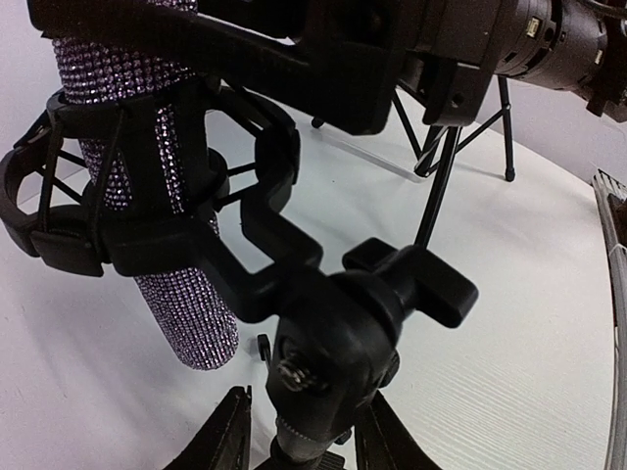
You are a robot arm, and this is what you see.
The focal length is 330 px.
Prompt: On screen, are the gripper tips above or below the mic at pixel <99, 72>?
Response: below

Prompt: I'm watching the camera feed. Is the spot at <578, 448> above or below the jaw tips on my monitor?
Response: below

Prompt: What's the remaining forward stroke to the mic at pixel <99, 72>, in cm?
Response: 2.1 cm

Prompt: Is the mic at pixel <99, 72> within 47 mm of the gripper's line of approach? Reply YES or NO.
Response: NO

